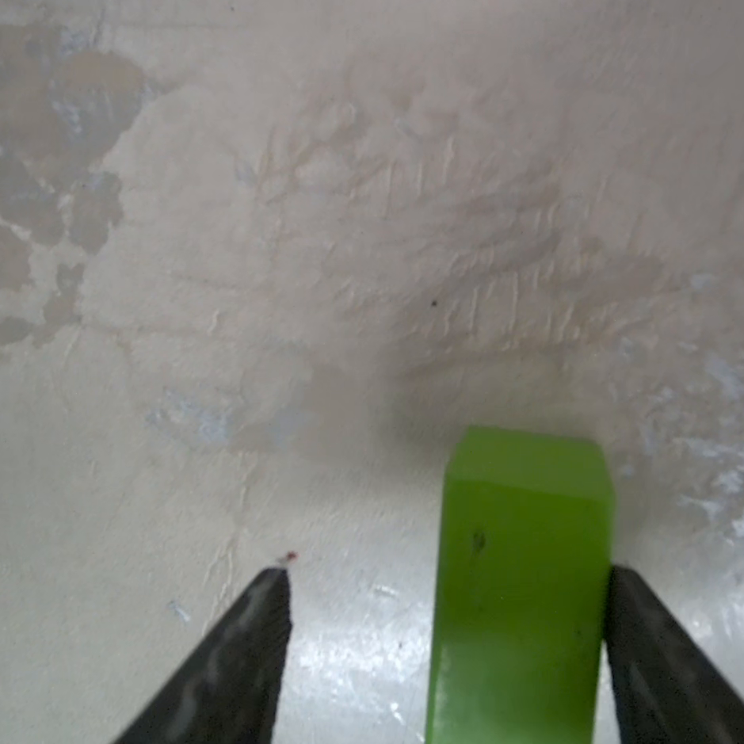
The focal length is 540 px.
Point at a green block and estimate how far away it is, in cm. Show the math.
Location: (528, 505)
Opposite edges: (435, 604), (603, 617)
Size in pixels = √((603 − 435)² + (617 − 604)²) = 169 px
True size ≈ 2.8 cm
Distance from the camera = focal length × true size / size in pixels = 540 × 2.8 / 169 = 8.9 cm
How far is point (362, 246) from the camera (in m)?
0.124
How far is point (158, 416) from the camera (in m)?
0.136
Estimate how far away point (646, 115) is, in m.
0.112
